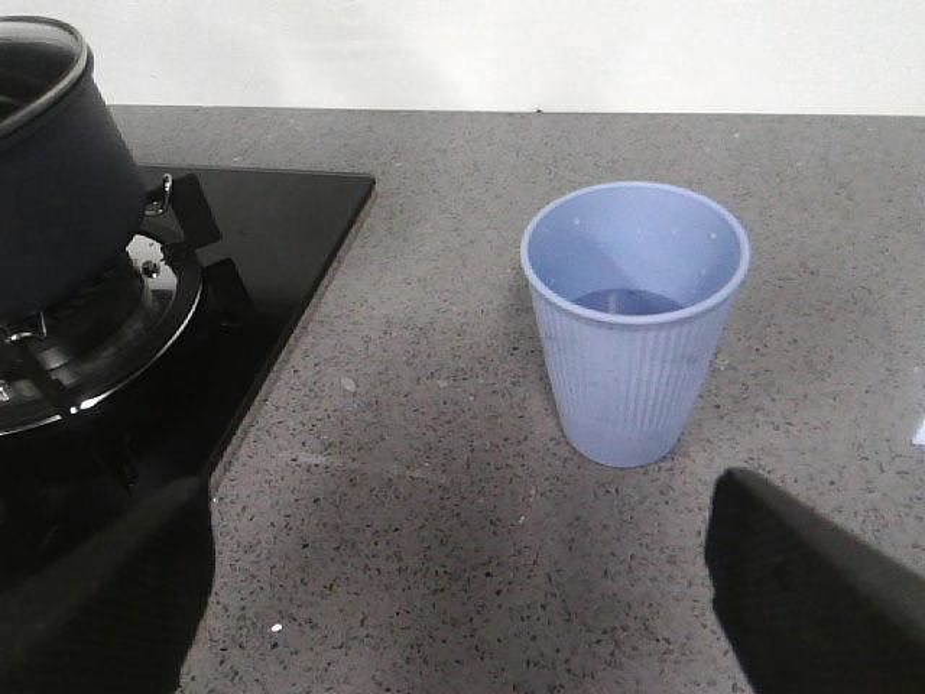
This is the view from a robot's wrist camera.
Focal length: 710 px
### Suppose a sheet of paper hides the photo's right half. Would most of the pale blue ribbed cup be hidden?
Yes.

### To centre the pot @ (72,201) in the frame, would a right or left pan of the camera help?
Left.

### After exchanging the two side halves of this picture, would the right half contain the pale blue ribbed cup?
No.

